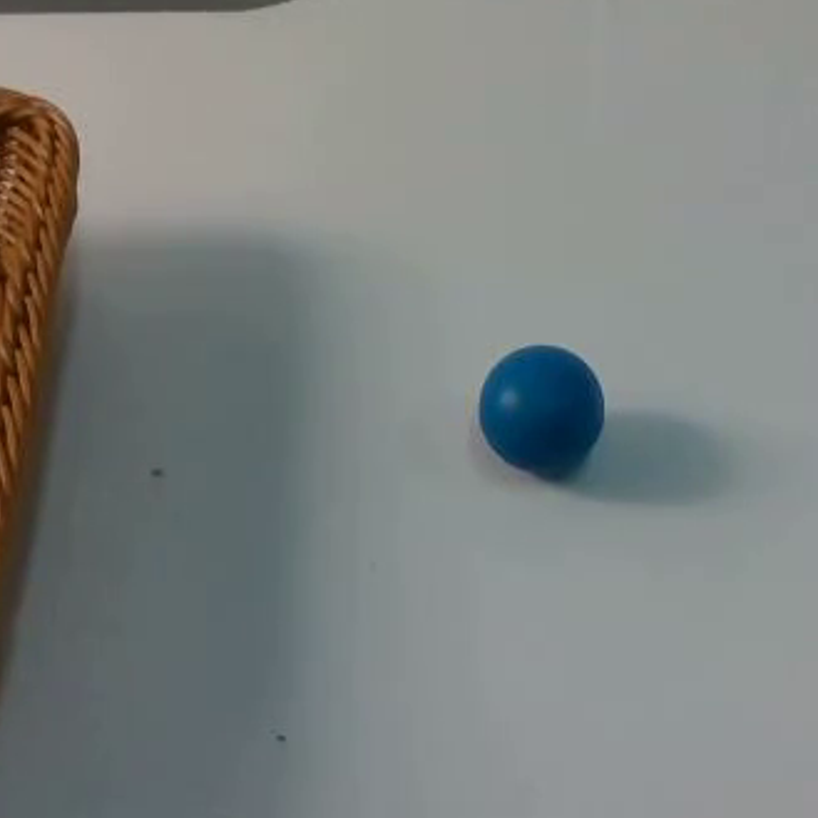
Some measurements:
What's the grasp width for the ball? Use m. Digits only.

0.043

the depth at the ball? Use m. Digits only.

0.496

